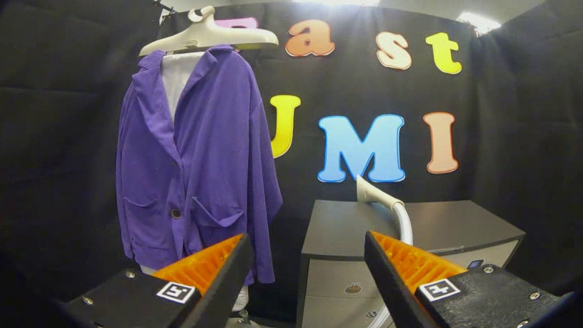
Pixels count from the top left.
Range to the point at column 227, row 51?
415 mm

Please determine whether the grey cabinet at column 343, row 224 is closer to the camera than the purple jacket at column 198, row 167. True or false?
False

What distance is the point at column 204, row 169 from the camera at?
431 mm

